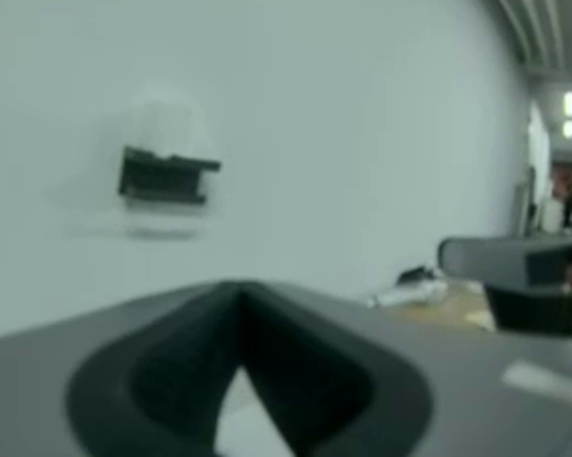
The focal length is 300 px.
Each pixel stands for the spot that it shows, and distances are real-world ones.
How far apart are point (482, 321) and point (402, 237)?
450 millimetres

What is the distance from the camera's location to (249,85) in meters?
0.62

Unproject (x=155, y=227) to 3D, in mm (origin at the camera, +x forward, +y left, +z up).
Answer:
(577, 256, -7)

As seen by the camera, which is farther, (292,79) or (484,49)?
(484,49)

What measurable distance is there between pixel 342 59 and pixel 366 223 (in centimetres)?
55.7

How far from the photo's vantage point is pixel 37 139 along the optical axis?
1.253ft

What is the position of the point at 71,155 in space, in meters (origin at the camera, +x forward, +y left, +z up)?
(0.429, 0.365, 0.106)

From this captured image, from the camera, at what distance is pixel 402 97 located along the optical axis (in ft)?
3.49

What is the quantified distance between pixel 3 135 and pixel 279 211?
62.5cm

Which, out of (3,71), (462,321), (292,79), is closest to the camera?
(3,71)

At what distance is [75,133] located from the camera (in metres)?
0.42

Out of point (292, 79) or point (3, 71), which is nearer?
point (3, 71)

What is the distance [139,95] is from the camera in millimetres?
472

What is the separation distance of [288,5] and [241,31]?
0.17 metres

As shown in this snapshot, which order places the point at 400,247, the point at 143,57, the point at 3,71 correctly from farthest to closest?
the point at 400,247, the point at 143,57, the point at 3,71

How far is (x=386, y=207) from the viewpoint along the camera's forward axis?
1140 millimetres

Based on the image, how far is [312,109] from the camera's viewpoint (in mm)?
765

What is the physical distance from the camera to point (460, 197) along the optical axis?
1737 millimetres

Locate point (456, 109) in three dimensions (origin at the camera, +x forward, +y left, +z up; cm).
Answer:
(147.0, -93.9, 58.0)

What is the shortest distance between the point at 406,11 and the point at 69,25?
1.21m

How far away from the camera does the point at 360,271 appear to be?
1.12 m

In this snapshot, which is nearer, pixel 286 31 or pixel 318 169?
pixel 286 31

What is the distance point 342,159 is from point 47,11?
82.6 centimetres
